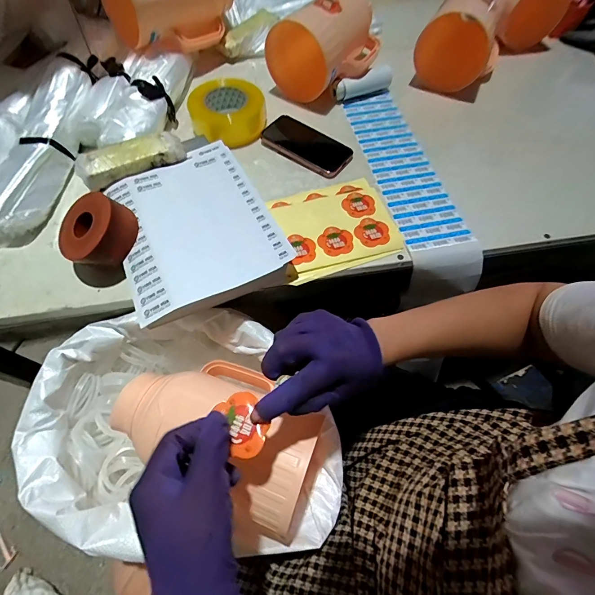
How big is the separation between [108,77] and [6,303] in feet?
1.480

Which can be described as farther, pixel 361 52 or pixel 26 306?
pixel 361 52

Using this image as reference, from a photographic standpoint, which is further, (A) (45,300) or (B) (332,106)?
(B) (332,106)

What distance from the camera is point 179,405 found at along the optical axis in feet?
1.311

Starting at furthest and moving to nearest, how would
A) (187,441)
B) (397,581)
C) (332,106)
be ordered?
(332,106) > (397,581) > (187,441)

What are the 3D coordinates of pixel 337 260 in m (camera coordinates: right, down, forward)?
(0.060, -0.055, 0.508)

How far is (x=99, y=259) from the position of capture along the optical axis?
1.492 ft

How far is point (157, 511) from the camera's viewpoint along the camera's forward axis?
0.792 ft

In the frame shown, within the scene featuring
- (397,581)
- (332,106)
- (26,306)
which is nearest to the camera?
(397,581)

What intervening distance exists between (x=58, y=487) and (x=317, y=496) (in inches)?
12.41

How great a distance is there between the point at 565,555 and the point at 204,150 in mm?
634

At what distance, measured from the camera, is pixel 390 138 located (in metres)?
0.635

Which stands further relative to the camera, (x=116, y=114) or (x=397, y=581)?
(x=116, y=114)

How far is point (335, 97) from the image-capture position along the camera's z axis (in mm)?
687

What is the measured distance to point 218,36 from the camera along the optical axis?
0.703m

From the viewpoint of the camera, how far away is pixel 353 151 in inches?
24.41

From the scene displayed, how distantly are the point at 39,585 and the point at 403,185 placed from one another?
114.5 centimetres

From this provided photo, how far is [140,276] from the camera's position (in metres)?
0.452

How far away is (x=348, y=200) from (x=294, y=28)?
1.016 feet

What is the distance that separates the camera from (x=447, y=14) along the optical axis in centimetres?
63.1

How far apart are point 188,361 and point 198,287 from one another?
6.39 inches

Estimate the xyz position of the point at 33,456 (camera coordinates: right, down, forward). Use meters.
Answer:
(-0.315, 0.190, 0.405)

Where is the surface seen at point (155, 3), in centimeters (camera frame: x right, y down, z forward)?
(-25.7, -53.2, 61.3)
